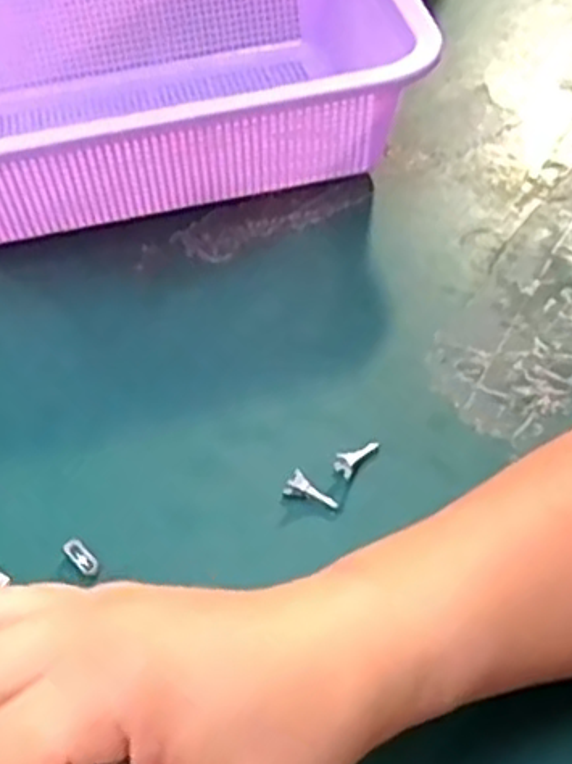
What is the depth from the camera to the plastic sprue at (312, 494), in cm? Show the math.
Edge pixels: (292, 472), (337, 510)
Physical size across the line of sight ≈ 2.2 cm
Size in the image = √((337 − 292)² + (510 − 472)²) = 59 px
Focal length ≈ 940 px
Distance from the camera = focal length × physical size ÷ size in the image = 940 × 2.2 ÷ 59 = 35.1 cm
